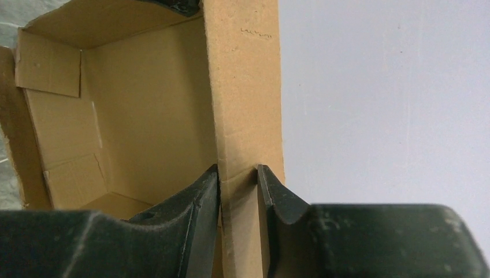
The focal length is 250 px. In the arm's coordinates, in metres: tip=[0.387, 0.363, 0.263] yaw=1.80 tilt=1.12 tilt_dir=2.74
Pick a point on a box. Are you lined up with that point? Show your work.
Box: pixel (143, 102)
Where the gripper would land if lowered vertically: (91, 146)
Offset right in the image ≈ 0.018 m
Offset up in the image ≈ 0.048 m
Image right, in the arm's axes = (cos(yaw), sin(yaw)) = (cos(1.80), sin(1.80)) = (-0.227, 0.974)
Image up, in the arm's axes = (-sin(yaw), cos(yaw)) = (-0.974, -0.227)
Move = offset right · image right + offset up · image up = 0.018 · (-0.227, 0.974) + 0.048 · (-0.974, -0.227) = (-0.051, 0.007) m
Goal = tip + move = (0.387, 0.363) + (-0.051, 0.007) = (0.336, 0.370) m
Length of the move = √((-0.051)² + 0.007²) = 0.051 m
Lined up (within 0.02 m)? 0.051 ≥ 0.02, so no
